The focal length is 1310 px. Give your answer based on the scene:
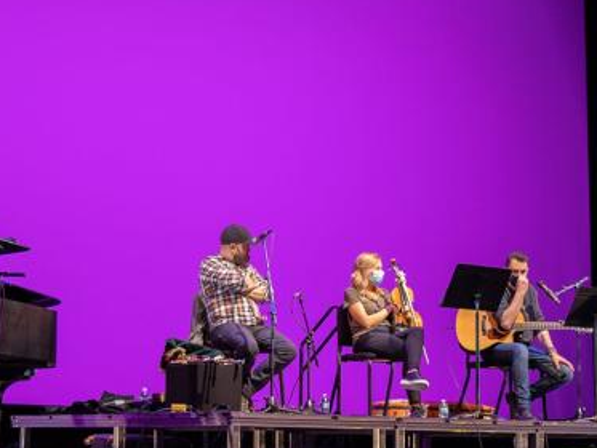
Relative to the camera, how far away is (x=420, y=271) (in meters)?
8.50

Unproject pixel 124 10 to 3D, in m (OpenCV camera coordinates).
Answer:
(-0.98, -1.20, 7.37)

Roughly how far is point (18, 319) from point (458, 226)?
4352 millimetres

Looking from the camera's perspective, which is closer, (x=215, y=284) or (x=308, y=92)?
(x=215, y=284)

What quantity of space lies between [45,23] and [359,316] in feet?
7.59

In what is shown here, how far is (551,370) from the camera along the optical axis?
760cm

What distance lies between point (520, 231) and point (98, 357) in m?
3.41

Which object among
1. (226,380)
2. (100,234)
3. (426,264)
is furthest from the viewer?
(426,264)

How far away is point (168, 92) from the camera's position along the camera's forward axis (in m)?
7.45

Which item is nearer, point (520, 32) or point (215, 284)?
point (215, 284)

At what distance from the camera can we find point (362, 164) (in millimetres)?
8351

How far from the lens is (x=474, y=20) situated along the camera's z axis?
9.13 m

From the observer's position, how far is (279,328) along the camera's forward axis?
7715 millimetres

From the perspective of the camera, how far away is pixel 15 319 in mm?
4977

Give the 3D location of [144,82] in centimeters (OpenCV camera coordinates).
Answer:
(-86, -80, 737)

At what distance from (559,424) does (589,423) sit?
0.24 meters

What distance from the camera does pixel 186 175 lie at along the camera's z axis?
744 centimetres

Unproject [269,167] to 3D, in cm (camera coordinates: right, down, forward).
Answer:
(-17, -34, 785)

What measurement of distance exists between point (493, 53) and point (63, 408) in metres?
4.28

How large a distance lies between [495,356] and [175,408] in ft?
7.87

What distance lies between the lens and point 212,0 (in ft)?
25.5

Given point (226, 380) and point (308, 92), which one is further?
point (308, 92)

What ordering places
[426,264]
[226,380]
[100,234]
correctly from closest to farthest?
[226,380], [100,234], [426,264]
